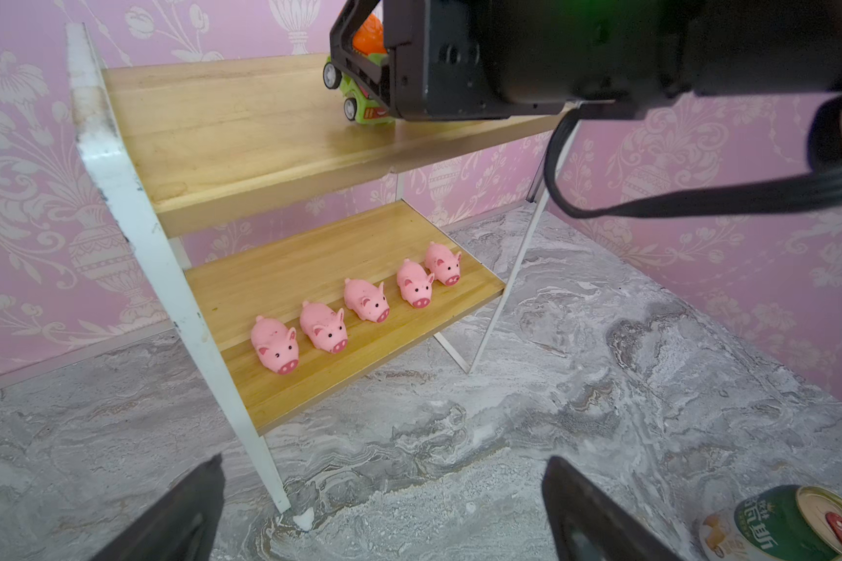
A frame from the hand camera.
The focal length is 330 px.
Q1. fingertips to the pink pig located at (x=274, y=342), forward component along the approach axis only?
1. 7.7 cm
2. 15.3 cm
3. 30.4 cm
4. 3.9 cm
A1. 2.

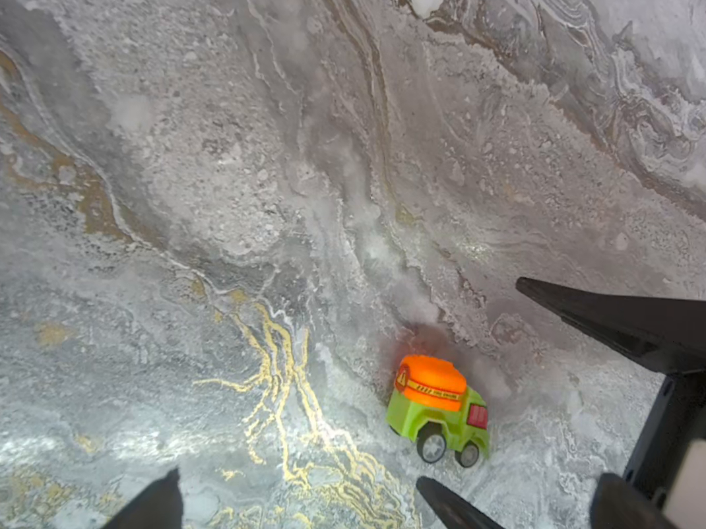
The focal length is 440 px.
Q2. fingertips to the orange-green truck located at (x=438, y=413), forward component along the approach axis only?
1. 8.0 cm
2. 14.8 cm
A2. 1.

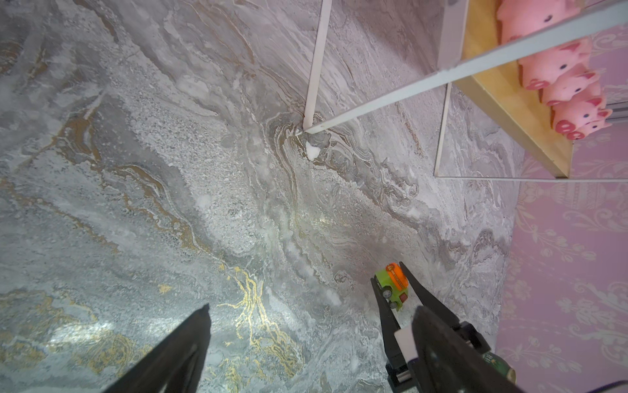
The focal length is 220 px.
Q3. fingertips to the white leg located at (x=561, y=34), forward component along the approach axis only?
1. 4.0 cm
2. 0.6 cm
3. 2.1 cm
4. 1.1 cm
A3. 1.

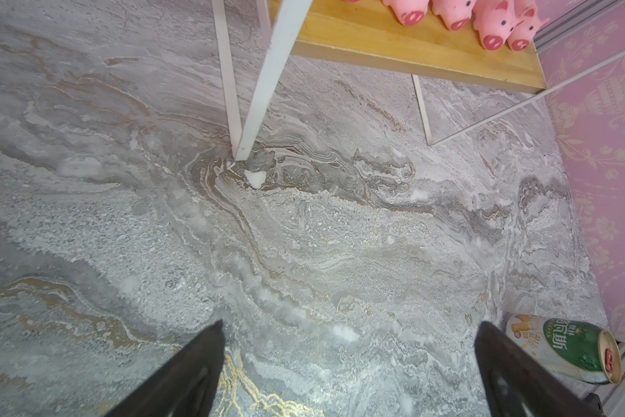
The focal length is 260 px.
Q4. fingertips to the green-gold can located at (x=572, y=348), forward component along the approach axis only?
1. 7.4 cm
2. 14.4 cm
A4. 2.

